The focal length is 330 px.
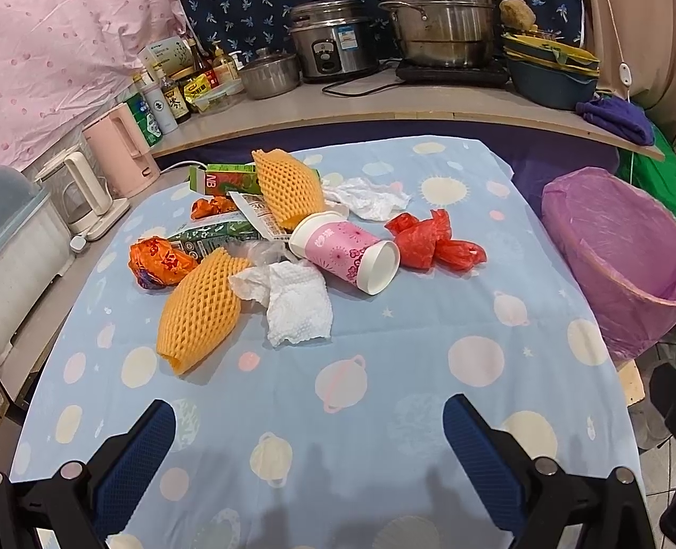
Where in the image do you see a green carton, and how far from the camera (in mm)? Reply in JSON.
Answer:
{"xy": [227, 178], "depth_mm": 387}

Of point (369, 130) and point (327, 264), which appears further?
point (369, 130)

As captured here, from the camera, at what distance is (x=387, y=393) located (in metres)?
0.24

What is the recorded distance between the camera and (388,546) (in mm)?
156

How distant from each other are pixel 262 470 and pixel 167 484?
8.7cm

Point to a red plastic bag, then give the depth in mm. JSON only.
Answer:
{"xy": [429, 242], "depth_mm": 304}

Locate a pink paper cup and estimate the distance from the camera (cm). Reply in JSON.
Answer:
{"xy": [344, 253], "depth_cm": 28.2}

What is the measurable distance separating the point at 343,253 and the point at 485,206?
0.704 ft

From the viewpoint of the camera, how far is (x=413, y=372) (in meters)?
0.25

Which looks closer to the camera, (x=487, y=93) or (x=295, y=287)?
(x=295, y=287)

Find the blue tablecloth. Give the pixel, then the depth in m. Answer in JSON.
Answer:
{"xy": [307, 383], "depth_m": 0.254}

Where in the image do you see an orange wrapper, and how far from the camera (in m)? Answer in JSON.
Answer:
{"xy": [157, 263], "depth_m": 0.334}

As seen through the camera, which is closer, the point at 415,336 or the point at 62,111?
the point at 415,336

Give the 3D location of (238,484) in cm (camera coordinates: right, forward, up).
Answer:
(-7.2, 19.9, -15.6)

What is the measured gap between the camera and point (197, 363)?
0.929 ft

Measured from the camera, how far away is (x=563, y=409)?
0.649 feet

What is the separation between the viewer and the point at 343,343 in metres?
0.28

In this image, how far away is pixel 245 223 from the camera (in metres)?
0.34

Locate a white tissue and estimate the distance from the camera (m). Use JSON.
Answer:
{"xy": [296, 303], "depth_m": 0.290}

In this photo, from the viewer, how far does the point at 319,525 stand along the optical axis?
0.17 metres

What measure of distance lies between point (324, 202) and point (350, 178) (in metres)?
0.12

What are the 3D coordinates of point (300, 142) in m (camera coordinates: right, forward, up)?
(-0.078, 0.688, 0.295)

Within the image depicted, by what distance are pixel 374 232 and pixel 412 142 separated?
25.7 centimetres
